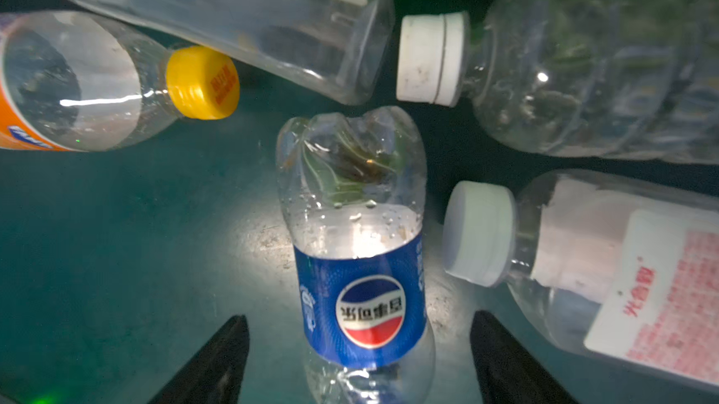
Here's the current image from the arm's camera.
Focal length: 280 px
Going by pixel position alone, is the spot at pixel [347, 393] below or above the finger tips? below
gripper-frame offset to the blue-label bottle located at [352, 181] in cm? right by 0.2cm, up by 4.1cm and forward by 2.1cm
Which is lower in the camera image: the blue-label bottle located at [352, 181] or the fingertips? the fingertips
